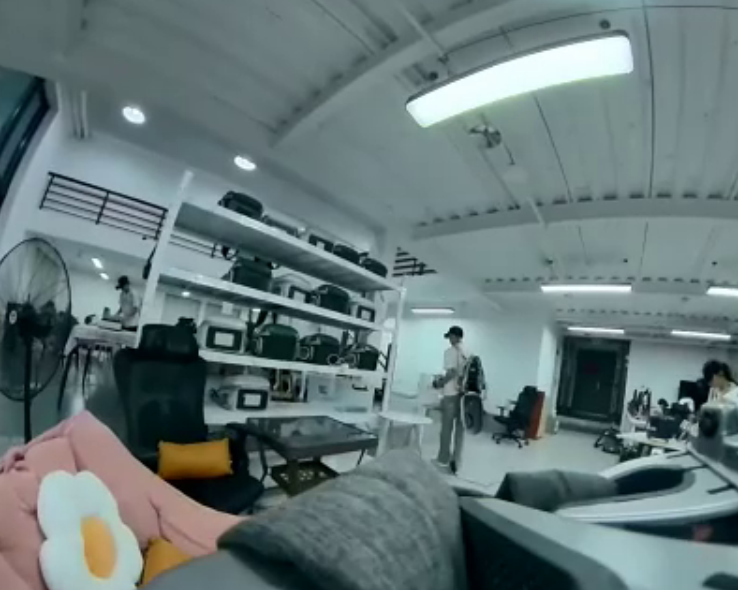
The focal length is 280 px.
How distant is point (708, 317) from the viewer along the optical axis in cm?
298.4

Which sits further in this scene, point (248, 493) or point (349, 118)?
point (349, 118)

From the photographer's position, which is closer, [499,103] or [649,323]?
[499,103]

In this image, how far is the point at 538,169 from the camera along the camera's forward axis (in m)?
2.120

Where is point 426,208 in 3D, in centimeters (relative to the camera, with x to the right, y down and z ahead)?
(63.2, -102.3, 329.1)

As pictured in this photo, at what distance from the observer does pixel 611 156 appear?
163.5cm

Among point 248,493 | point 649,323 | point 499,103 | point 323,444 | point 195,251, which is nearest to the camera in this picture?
point 248,493

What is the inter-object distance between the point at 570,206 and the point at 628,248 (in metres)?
1.193

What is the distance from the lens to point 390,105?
203.7cm

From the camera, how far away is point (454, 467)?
274.6 centimetres

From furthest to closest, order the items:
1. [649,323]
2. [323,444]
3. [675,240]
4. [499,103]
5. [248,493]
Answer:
1. [649,323]
2. [675,240]
3. [499,103]
4. [323,444]
5. [248,493]

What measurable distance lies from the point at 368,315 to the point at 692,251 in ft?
12.452

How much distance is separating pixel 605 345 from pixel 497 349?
8.611ft

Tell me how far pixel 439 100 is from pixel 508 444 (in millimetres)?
4725

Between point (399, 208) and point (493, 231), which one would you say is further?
point (399, 208)

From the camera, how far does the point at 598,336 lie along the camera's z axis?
189.89 inches

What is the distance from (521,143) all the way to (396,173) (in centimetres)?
123.9

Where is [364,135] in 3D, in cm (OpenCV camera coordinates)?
(-8.7, -137.3, 241.8)

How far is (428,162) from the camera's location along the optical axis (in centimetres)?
253.6

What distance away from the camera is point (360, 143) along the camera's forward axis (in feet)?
8.233

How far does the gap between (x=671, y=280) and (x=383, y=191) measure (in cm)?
417.1

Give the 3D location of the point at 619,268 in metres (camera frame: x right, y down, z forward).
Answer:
(3.400, -0.549, 3.014)

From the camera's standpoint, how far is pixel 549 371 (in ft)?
15.494
